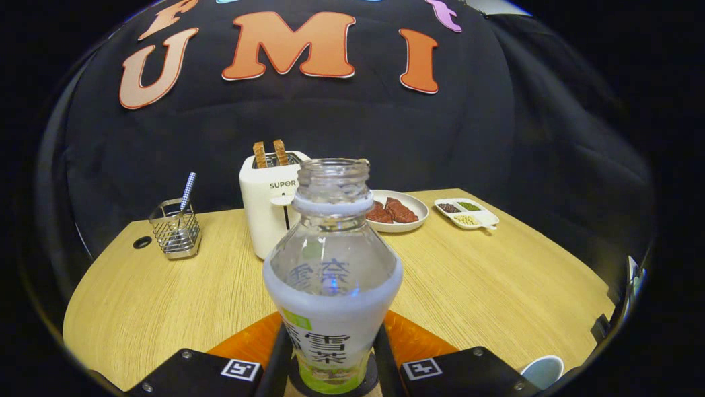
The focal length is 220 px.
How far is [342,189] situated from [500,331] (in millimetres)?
326

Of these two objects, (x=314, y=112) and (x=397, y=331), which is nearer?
(x=397, y=331)

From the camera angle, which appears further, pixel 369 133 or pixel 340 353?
pixel 369 133

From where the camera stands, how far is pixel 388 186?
72.7cm

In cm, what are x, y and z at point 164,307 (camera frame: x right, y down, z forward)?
(-26.9, 17.3, 18.9)

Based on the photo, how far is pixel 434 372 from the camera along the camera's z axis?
56mm

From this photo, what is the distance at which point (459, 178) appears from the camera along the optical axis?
84.1 cm

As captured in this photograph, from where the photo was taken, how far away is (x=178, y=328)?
16.6cm

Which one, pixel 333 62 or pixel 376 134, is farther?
pixel 376 134

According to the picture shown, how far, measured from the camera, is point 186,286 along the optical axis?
0.791 feet

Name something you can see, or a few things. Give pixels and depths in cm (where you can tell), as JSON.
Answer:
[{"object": "white toaster", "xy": [267, 202], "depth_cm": 28.9}, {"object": "small divided dish", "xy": [467, 212], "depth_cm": 53.2}, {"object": "pale cup", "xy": [544, 369]}, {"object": "dark round coaster", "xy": [302, 389]}, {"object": "uncapped clear bottle", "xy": [333, 270]}, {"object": "wooden table", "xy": [166, 290], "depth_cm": 22.1}]

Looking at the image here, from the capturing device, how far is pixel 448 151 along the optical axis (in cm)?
77.1

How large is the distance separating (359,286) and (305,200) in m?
0.04

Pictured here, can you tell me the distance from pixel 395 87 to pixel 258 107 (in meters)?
0.41

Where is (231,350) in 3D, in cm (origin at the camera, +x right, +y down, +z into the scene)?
(-5.8, 8.5, 7.1)

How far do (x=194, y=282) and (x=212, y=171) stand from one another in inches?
14.77

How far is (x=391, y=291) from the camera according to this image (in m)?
0.08

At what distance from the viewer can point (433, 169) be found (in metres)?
0.78
